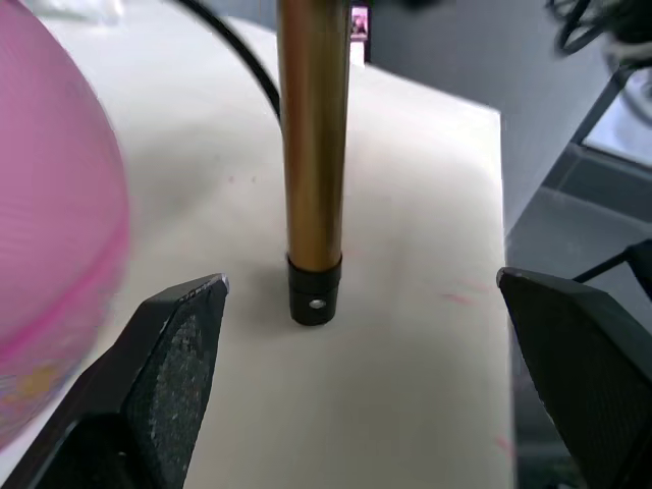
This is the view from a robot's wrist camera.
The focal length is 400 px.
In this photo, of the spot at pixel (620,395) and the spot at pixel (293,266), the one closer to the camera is the spot at pixel (620,395).
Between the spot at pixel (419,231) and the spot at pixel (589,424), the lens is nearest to the spot at pixel (589,424).
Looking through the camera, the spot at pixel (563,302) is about 78 mm away.
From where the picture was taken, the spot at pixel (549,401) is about 80 mm away.
